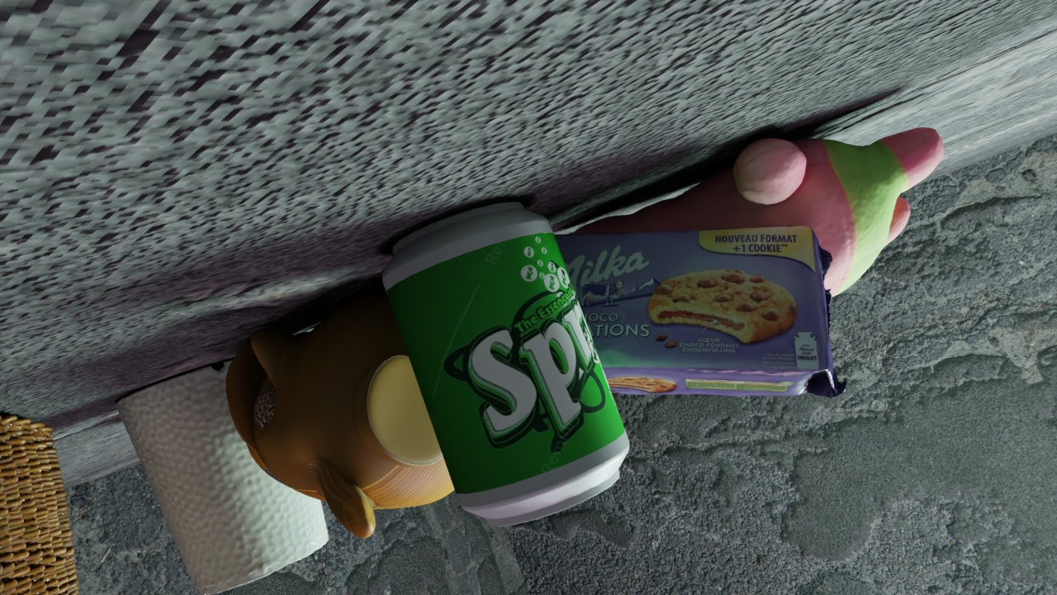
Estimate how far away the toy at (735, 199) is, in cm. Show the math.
Opposite edges: (576, 232), (910, 209)
Physical size ≈ 21.9 cm
Apparent size = √((910 − 576)² + (232 − 209)²) = 335 px
Focal length ≈ 760 px
Distance from the camera = focal length × physical size ÷ apparent size = 760 × 21.9 ÷ 335 = 49.7 cm
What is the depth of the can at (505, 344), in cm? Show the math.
Opposite edges: (454, 215), (558, 511)
Physical size ≈ 15.4 cm
Apparent size = √((558 − 454)² + (511 − 215)²) = 314 px
Distance from the camera = focal length × physical size ÷ apparent size = 760 × 15.4 ÷ 314 = 37.3 cm
